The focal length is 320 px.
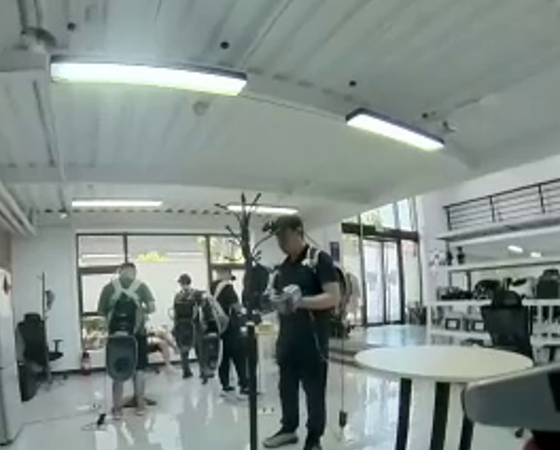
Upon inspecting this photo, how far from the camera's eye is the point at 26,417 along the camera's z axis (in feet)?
6.81

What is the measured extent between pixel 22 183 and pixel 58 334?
91.16 inches

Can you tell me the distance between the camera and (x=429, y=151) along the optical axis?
4179mm

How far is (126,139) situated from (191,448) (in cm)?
294.9

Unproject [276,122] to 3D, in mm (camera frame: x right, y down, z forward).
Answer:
(-9, -1008, 3300)

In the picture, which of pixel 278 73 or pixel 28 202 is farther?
pixel 28 202

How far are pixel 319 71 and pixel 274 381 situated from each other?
11.195ft

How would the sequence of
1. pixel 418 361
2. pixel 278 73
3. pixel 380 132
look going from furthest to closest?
1. pixel 380 132
2. pixel 278 73
3. pixel 418 361

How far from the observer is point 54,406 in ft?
8.13

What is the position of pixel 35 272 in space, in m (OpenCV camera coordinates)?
(-3.571, 0.518, 3.828)

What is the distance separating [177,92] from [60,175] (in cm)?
177.0

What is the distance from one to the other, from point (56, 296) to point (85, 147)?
2.40m

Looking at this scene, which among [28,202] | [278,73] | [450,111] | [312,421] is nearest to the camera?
[312,421]

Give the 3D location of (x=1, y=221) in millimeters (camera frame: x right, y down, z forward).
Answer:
(-3653, -292, 3353)

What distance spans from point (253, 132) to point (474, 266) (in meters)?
2.88

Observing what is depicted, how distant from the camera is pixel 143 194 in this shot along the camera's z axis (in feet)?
13.73

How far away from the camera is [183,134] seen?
10.623ft

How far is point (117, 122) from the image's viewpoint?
109.17 inches

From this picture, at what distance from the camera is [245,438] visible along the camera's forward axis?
6.820ft

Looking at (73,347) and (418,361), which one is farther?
(73,347)

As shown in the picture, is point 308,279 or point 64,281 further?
point 64,281

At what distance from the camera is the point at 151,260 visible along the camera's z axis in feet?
14.88

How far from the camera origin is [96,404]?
2680 millimetres
